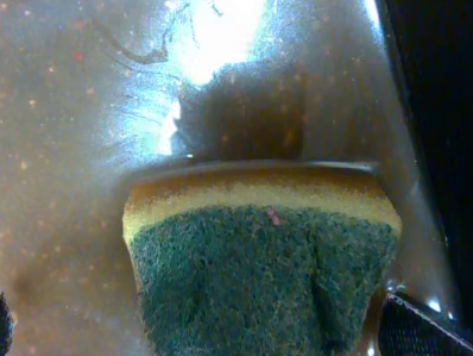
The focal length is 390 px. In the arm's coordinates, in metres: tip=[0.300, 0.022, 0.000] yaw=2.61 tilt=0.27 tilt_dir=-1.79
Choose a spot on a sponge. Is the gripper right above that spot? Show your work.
Sponge: at (260, 243)
Spot straight below the gripper: (191, 311)
Error right in the picture ≈ 0.014 m
Error up in the picture ≈ 0.026 m
Picture right, in the arm's axes = (cos(yaw), sin(yaw)) = (cos(2.61), sin(2.61)) = (-0.862, 0.507)
Picture up, in the arm's axes = (-sin(yaw), cos(yaw)) = (-0.507, -0.862)
Move = error right * picture right + error up * picture up = 0.014 * (-0.862, 0.507) + 0.026 * (-0.507, -0.862) = (-0.025, -0.015) m
Goal = tip + move = (0.300, 0.022) + (-0.025, -0.015) = (0.275, 0.007) m
Length of the move = sqrt((-0.025)^2 + (-0.015)^2) = 0.029 m
Lined up (within 0.02 m)? 0.029 >= 0.02, so no
